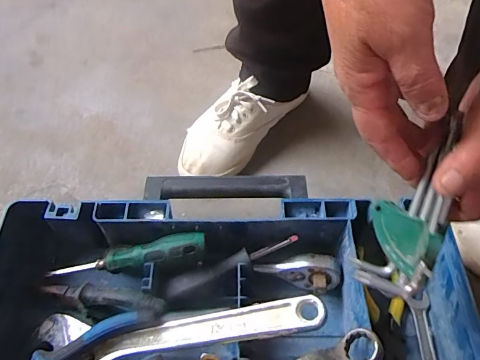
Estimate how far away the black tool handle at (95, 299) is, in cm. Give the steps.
Edges: (41, 291), (165, 303)
Real size parallel to the image plane ≈ 12.3 cm
Size in pixels = √((165 - 41)² + (303 - 291)²) = 125 px
Focal length ≈ 400 px
Distance from the camera = focal length × real size / size in pixels = 400 × 12.3 / 125 = 39.4 cm
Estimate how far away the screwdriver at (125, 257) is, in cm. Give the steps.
Edges: (48, 271), (204, 249)
Real size parallel to the image plane ≈ 16.5 cm
Size in pixels = √((204 - 48)² + (271 - 249)²) = 158 px
Distance from the camera = focal length × real size / size in pixels = 400 × 16.5 / 158 = 41.8 cm
